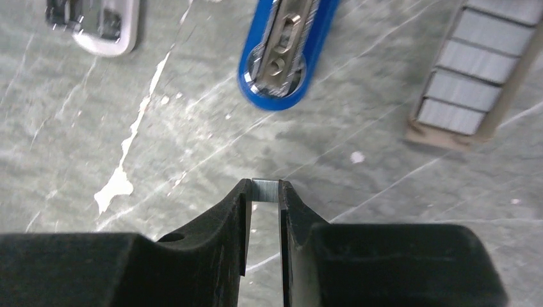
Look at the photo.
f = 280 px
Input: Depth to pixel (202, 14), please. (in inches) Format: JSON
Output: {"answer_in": 5.4}
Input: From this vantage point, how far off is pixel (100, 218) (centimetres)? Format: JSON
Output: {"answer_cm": 18.4}
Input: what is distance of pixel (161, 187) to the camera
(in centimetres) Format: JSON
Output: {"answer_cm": 17.2}
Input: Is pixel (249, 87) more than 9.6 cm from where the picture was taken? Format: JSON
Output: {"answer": true}
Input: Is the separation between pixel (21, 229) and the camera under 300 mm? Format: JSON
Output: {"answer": true}
